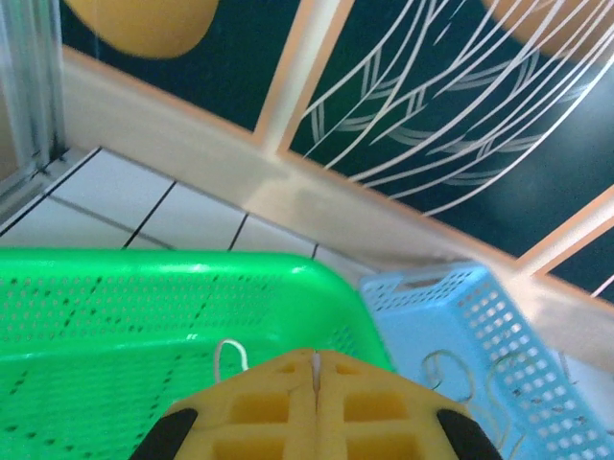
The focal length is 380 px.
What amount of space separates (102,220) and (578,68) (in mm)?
473

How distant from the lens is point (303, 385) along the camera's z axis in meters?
0.07

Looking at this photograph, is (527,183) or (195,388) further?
(527,183)

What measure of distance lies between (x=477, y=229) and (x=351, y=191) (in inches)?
6.07

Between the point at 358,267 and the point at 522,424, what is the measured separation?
0.26m

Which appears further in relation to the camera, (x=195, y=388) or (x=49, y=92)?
(x=49, y=92)

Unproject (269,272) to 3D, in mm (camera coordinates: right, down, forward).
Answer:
(-31, 35, 331)

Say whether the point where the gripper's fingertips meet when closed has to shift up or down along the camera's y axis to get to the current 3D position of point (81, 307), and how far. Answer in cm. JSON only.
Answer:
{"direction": "down", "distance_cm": 2.4}

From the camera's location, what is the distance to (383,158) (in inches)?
16.03

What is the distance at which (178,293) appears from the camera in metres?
0.32

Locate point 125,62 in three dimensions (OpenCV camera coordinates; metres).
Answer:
(-0.188, -0.177, 0.393)

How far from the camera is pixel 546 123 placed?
0.35 m

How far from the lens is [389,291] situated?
1.363 ft

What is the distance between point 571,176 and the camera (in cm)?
37.8

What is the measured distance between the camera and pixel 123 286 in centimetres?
28.9

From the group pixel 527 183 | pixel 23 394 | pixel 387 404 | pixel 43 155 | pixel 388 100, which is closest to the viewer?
pixel 387 404

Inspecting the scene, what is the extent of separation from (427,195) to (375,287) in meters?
0.12

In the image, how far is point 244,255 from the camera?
0.32 meters

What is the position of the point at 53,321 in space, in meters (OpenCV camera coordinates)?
(-0.194, 0.069, 0.289)

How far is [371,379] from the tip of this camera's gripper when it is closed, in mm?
23

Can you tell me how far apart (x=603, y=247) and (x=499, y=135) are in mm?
196

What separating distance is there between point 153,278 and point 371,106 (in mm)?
256

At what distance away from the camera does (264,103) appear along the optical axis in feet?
1.29

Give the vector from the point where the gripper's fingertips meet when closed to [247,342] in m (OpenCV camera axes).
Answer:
(-0.059, 0.075, 0.279)

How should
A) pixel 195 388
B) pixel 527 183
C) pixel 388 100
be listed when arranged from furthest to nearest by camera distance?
pixel 527 183 > pixel 388 100 > pixel 195 388

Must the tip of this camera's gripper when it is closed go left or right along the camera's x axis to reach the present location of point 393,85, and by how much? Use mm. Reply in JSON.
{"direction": "right", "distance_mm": 82}

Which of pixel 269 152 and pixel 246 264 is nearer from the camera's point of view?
pixel 246 264
